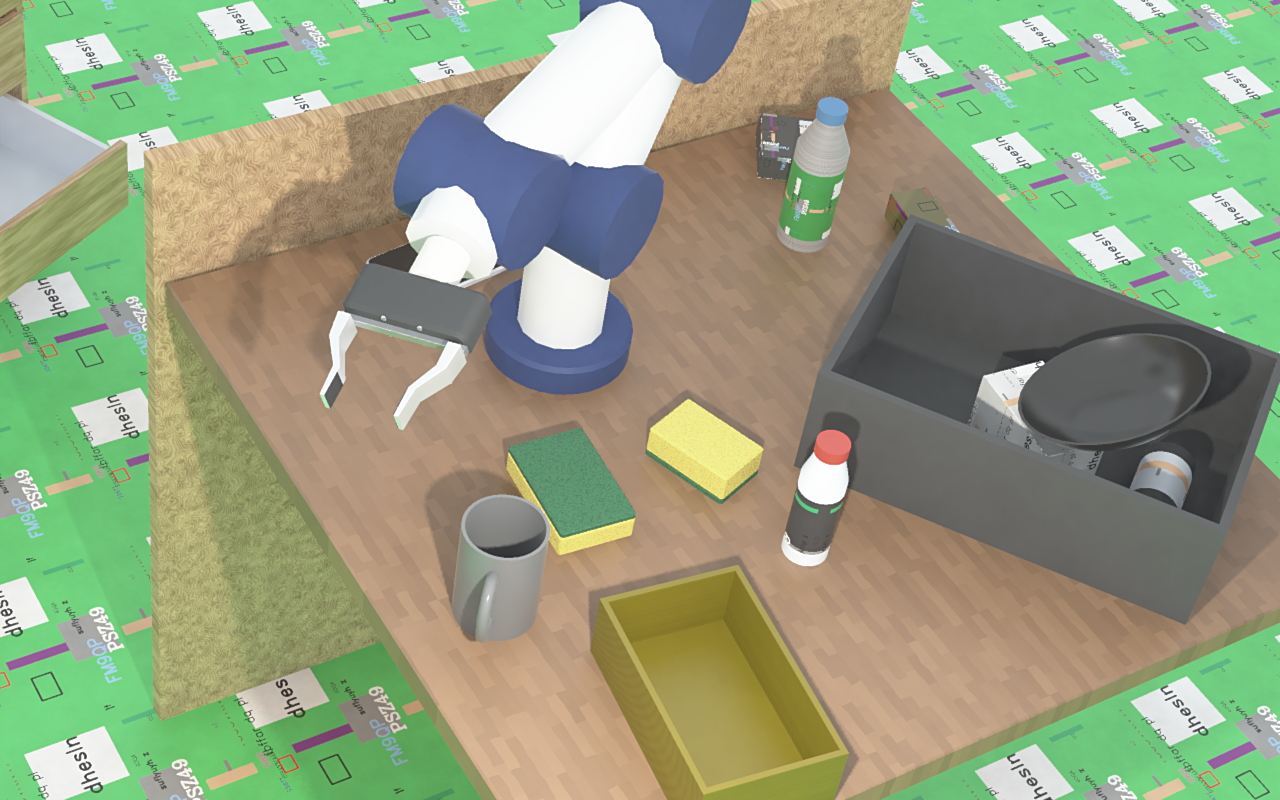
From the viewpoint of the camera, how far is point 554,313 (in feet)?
7.01

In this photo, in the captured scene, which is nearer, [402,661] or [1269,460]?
[402,661]

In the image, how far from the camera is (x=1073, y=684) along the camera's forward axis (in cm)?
200.3

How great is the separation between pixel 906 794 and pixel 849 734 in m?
0.85

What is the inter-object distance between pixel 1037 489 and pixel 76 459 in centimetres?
140.4

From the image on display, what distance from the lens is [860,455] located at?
210.5 centimetres

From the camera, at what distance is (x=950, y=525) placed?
6.933 feet

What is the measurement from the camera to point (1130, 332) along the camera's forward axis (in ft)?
7.26

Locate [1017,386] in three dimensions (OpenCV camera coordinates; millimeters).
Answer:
(351, -13, 2152)

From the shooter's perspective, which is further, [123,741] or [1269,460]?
[1269,460]

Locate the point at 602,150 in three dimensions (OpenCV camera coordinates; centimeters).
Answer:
(-3.3, -22.0, 204.3)

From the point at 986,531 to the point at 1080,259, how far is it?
4.929 ft

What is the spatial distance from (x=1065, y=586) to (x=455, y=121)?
0.68 m

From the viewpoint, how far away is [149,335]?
7.462 ft

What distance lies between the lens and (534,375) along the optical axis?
7.071 ft

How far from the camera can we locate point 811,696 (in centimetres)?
186.7
